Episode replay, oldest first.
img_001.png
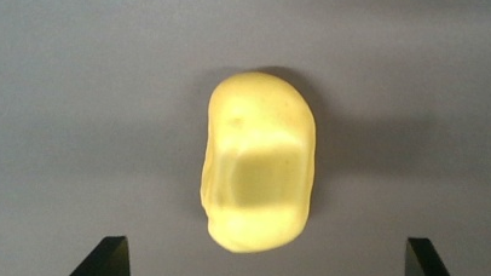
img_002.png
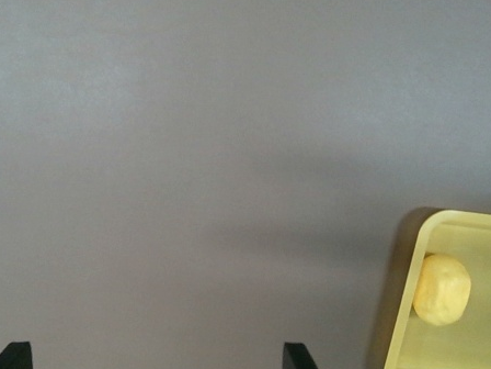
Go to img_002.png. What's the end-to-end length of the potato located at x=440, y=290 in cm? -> Along its longest axis, the potato located at x=440, y=290 measures 8.9 cm.
